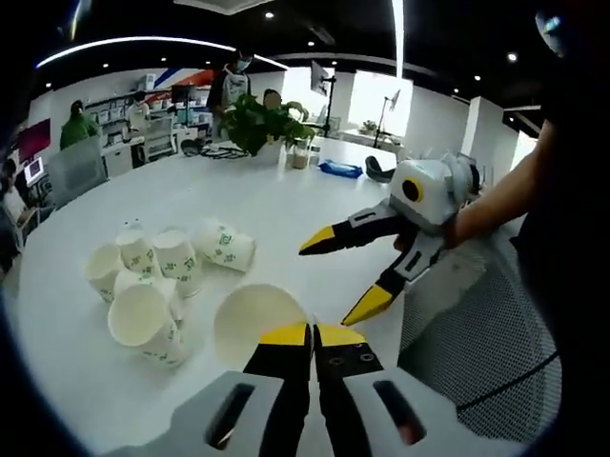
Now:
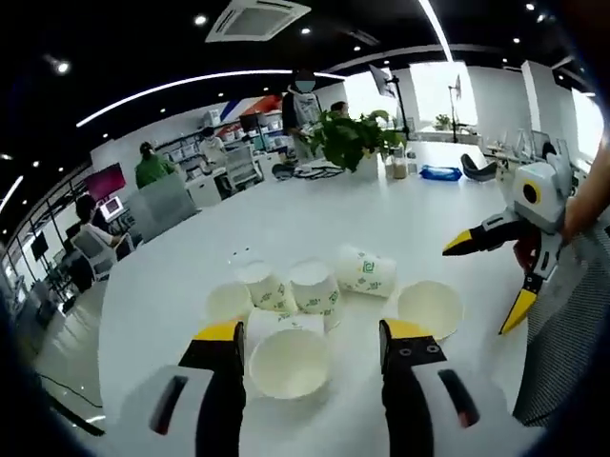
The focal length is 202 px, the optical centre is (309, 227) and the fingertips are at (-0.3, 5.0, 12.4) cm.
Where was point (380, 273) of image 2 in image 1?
[236, 247]
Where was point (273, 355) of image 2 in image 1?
[124, 307]
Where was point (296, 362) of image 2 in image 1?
[141, 314]
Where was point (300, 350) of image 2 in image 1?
[147, 305]
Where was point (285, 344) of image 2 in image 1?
[133, 297]
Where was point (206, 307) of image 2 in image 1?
[85, 267]
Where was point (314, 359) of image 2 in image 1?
[153, 312]
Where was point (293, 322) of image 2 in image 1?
[150, 282]
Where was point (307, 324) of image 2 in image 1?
[159, 284]
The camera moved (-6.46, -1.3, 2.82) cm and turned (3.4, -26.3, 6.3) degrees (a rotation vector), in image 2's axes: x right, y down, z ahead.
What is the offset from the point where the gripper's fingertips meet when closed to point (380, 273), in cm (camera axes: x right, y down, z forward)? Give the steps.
In image 1: (236, 247)
Lens distortion: too large to triangulate
Estimated depth ≈ 25.6 cm
Right of the camera ≈ 9.6 cm
Down from the camera ≈ 6.2 cm
Offset = (right, down, depth) − fingertips = (9.6, 6.2, 25.6) − (-0.3, 5.0, 12.4) = (9.9, 1.2, 13.2) cm
Is that point where the fingertips would close? no
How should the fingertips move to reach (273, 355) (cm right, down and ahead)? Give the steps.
In image 1: (124, 307)
Lens distortion: too large to triangulate
Estimated depth ≈ 15.7 cm
Right of the camera ≈ -3.4 cm
Down from the camera ≈ 11.8 cm
Offset = (right, down, depth) − fingertips = (-3.4, 11.8, 15.7) − (-0.3, 5.0, 12.4) = (-3.1, 6.8, 3.3) cm
Is that point where the fingertips would close? no
